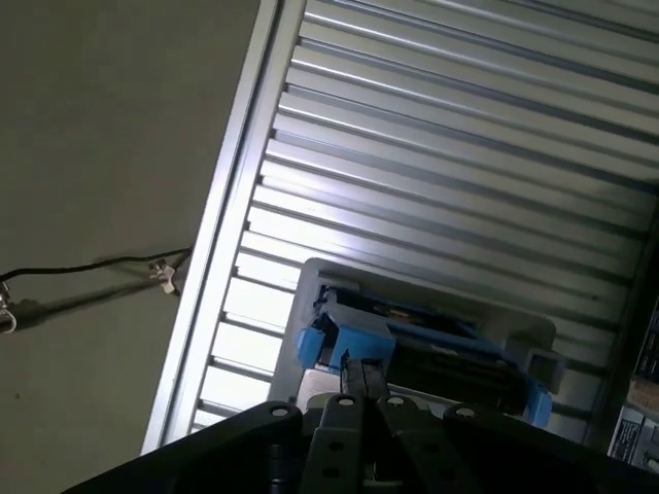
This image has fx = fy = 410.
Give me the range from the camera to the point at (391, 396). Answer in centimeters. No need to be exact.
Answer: 12
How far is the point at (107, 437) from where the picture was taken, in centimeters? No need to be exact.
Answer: 114
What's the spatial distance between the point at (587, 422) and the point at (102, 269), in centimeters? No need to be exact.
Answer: 117
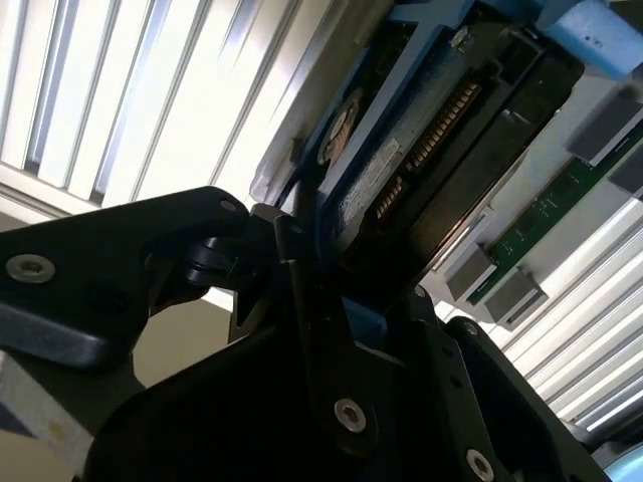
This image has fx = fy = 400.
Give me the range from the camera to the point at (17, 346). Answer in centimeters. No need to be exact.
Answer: 6
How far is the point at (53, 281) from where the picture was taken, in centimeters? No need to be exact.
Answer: 7
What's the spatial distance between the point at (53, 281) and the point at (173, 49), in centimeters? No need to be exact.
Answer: 19
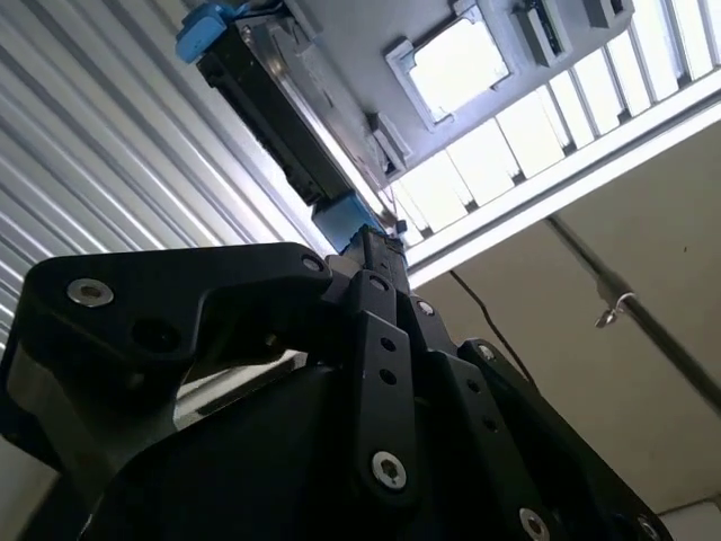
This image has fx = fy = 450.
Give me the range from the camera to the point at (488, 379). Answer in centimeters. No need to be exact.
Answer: 11
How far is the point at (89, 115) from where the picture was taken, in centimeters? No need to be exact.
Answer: 31
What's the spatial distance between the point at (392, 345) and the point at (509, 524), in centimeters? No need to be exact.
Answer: 4
